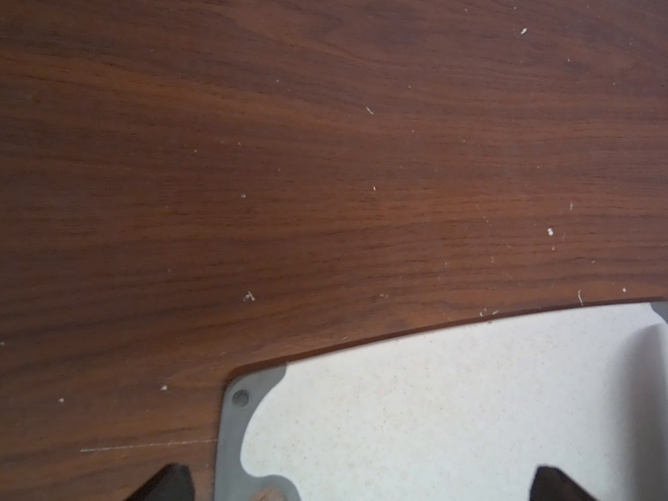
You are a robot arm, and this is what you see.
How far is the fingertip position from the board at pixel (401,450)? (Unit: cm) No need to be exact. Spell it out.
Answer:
eleven centimetres
